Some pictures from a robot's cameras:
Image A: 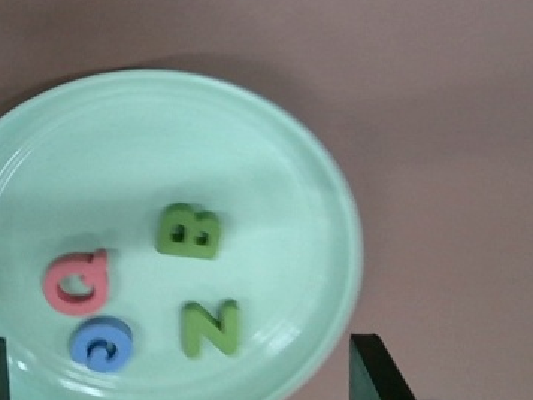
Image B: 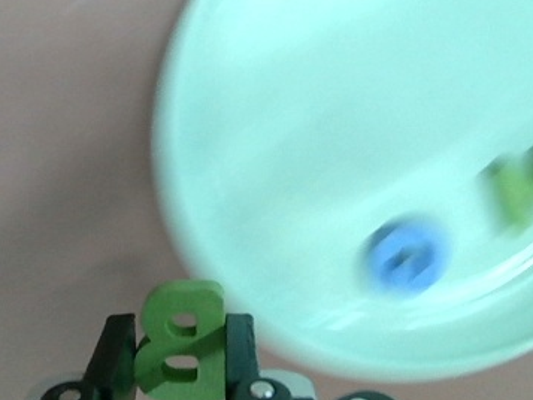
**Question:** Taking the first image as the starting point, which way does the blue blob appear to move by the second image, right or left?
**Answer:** Right.

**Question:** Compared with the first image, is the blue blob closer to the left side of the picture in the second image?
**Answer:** No.

